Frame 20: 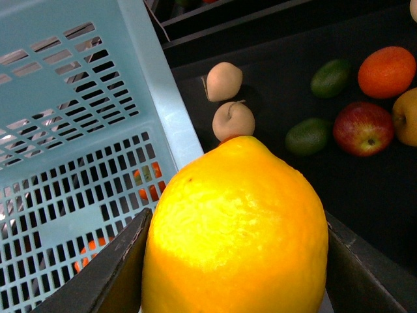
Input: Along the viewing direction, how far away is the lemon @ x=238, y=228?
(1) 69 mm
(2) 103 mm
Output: 1
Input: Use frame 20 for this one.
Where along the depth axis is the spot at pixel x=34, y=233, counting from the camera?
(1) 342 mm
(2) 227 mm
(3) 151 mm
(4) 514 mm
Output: 1
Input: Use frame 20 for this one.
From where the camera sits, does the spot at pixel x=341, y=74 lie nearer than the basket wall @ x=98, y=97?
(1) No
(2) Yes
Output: 1
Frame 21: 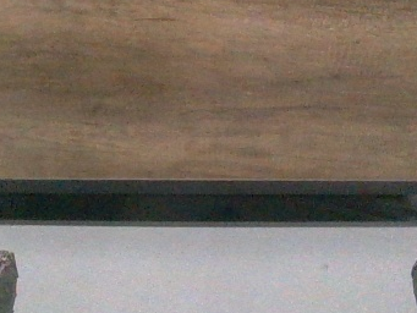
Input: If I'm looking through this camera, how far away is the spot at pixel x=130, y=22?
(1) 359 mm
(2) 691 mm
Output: 2
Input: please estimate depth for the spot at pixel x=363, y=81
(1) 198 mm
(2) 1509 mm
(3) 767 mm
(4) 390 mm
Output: 3
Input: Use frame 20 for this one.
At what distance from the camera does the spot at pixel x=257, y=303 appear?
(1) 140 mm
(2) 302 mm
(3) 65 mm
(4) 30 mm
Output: 3
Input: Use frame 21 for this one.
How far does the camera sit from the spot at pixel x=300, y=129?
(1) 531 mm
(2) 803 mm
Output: 2
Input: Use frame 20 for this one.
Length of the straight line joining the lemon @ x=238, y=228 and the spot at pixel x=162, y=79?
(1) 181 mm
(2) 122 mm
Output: 2
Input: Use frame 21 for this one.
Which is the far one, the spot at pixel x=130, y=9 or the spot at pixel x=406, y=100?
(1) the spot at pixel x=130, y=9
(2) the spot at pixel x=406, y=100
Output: 2
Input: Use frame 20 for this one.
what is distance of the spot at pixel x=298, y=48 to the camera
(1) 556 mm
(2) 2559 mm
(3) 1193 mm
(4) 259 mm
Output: 1
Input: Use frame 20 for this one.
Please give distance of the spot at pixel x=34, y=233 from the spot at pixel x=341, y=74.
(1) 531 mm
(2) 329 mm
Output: 1
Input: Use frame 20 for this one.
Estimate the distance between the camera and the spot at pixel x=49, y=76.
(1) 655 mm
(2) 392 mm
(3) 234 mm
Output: 3
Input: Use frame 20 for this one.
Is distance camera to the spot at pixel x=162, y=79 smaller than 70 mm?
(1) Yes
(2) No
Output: 2
